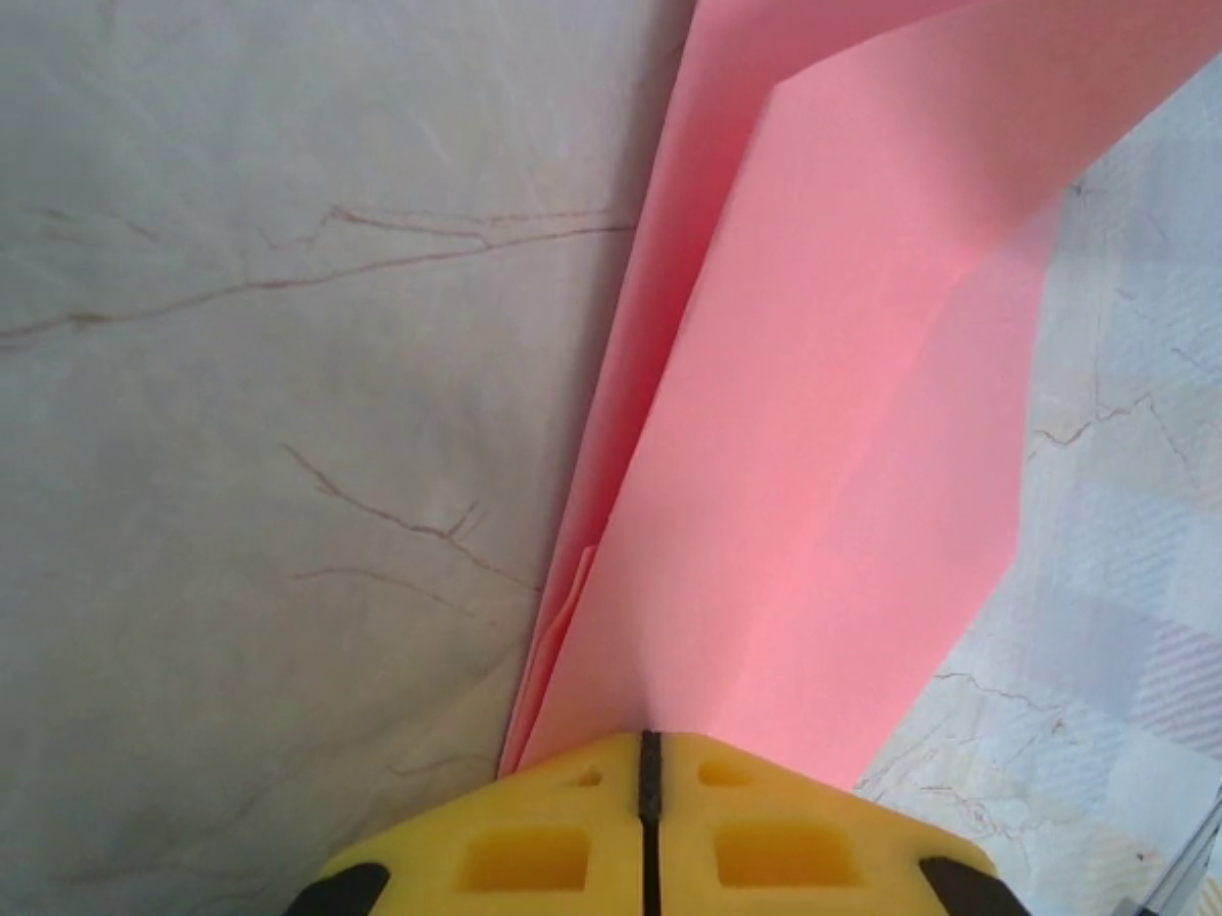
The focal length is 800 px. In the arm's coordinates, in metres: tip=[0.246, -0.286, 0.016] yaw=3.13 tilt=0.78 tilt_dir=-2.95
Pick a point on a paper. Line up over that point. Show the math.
Paper: pixel (817, 494)
Spot straight below the gripper: (634, 767)
Offset right in the image ≈ 0.029 m
Offset up in the image ≈ 0.028 m
Image right, in the arm's axes = (cos(yaw), sin(yaw)) = (cos(3.13), sin(3.13)) = (-1.000, 0.012)
Image up, in the arm's axes = (-sin(yaw), cos(yaw)) = (-0.012, -1.000)
Move = offset right * image right + offset up * image up = 0.029 * (-1.000, 0.012) + 0.028 * (-0.012, -1.000) = (-0.029, -0.028) m
New position = tip + move = (0.246, -0.286) + (-0.029, -0.028) = (0.217, -0.314) m
Distance to move = sqrt((-0.029)^2 + (-0.028)^2) = 0.040 m
Lined up to begin with (within 0.02 m)? 0.040 >= 0.02, so no
